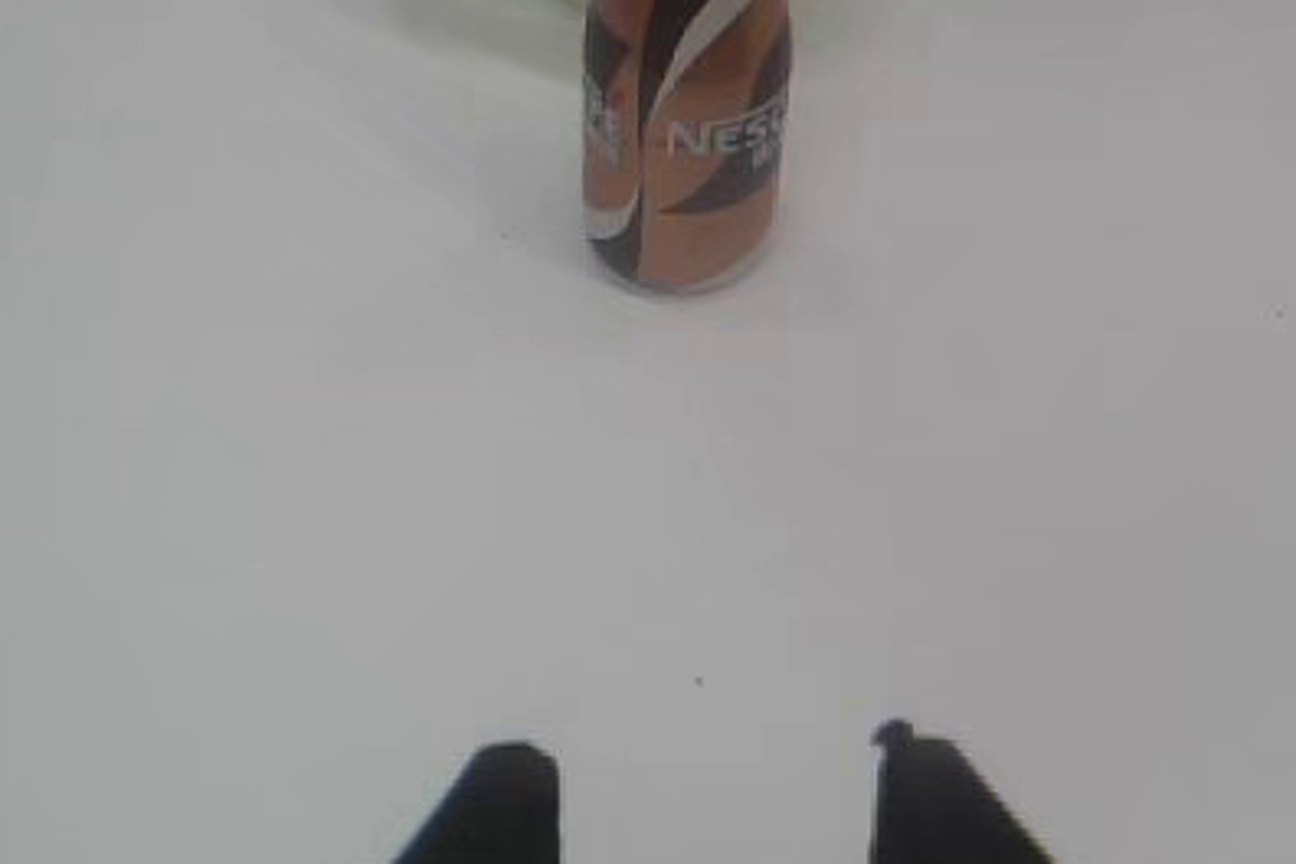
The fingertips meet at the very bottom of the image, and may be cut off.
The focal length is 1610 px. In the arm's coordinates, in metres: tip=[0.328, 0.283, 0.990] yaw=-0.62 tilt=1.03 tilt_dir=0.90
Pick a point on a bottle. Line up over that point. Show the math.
Bottle: at (688, 47)
Where the gripper would land: below the image
Offset right in the image ~ 0.008 m
Offset up in the image ~ 0.282 m
Image right, in the arm's axes = (cos(yaw), sin(yaw)) = (cos(-0.62), sin(-0.62)) = (0.814, -0.581)
Image up, in the arm's axes = (-sin(yaw), cos(yaw)) = (0.581, 0.814)
Move = offset right * image right + offset up * image up = 0.008 * (0.814, -0.581) + 0.282 * (0.581, 0.814) = (0.170, 0.225) m
New position = tip + move = (0.328, 0.283) + (0.170, 0.225) = (0.498, 0.508) m
Distance to move = sqrt(0.170**2 + 0.225**2) = 0.282 m
Already lined up (within 0.02 m)? 0.282 >= 0.02, so no
